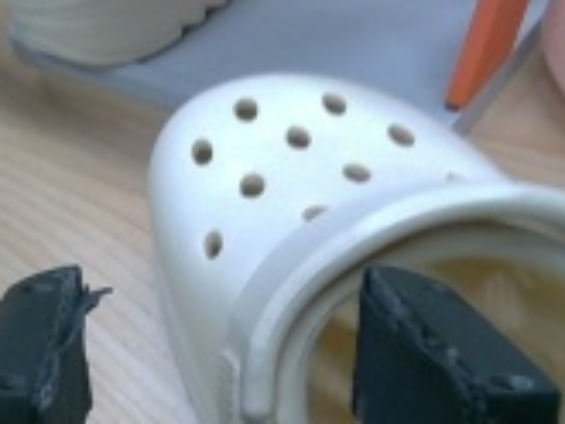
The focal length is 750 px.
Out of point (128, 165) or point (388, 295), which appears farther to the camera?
point (128, 165)

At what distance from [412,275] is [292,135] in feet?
0.36

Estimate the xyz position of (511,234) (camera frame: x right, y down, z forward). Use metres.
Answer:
(0.040, 0.004, 0.140)

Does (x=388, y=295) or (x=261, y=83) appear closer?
(x=388, y=295)

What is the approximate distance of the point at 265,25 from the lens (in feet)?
1.13

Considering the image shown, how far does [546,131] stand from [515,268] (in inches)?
5.93

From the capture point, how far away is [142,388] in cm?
23.0

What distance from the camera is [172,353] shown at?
0.781 ft

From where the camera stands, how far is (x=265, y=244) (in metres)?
0.17

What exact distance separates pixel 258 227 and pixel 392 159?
0.04 m

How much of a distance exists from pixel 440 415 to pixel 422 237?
63 millimetres

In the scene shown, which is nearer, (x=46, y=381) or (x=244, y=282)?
(x=46, y=381)

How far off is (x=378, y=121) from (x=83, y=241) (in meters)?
0.13

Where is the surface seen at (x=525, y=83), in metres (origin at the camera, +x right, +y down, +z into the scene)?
(0.090, -0.047, 0.304)

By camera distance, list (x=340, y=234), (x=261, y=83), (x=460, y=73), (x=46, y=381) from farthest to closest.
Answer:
(x=460, y=73)
(x=261, y=83)
(x=340, y=234)
(x=46, y=381)

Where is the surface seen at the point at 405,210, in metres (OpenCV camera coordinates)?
(0.020, 0.000, 0.132)

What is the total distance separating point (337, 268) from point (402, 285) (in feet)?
0.10

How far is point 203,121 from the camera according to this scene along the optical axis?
0.21 meters

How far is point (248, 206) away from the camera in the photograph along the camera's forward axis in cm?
18.6

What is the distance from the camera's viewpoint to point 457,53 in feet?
1.00

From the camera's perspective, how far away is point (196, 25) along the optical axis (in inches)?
13.95

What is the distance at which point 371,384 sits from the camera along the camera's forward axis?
99mm

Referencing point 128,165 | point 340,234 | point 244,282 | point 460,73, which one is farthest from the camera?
point 128,165
